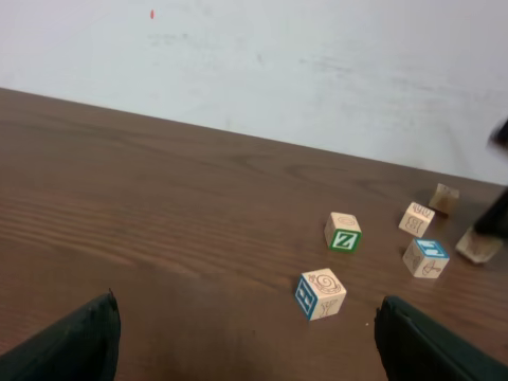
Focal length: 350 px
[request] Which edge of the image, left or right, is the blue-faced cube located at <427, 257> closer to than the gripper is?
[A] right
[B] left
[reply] A
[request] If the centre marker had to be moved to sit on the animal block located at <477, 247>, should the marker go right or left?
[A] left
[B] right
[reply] B
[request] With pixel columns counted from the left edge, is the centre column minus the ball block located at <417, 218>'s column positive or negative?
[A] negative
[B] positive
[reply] A
